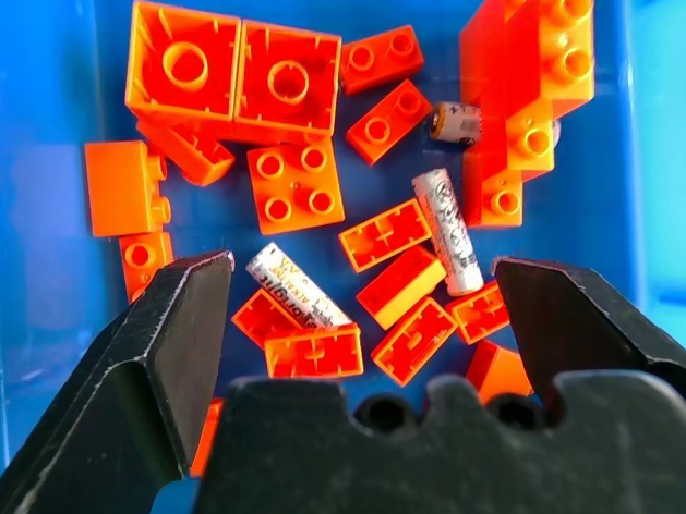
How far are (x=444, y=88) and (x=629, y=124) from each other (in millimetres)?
71

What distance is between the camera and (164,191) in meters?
0.16

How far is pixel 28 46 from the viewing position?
0.12 metres

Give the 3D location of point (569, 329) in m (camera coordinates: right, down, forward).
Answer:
(0.041, 0.013, 0.077)

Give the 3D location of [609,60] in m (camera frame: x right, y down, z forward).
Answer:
(0.101, -0.075, 0.164)

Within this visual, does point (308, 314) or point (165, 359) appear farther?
point (308, 314)

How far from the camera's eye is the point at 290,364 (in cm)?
14.8

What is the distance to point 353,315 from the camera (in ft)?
0.56

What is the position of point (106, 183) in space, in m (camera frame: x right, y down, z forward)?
(-0.079, -0.025, 0.141)

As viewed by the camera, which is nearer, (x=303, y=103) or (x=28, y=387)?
(x=28, y=387)

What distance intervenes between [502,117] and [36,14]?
0.494 feet

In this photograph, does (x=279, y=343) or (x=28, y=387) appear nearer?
(x=28, y=387)

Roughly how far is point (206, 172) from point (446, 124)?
0.09m

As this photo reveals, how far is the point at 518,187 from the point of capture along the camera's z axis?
0.16 meters

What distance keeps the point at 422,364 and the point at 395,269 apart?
3.7 centimetres

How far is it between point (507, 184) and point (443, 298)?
5.0 cm

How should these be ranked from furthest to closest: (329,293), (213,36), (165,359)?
(329,293)
(213,36)
(165,359)

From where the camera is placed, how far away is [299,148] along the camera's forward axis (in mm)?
157

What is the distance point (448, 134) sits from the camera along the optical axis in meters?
0.17

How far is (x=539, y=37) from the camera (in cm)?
12.8

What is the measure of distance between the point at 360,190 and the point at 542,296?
99mm

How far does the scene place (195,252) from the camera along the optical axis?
6.35 inches

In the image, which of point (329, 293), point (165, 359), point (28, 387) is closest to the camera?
point (165, 359)
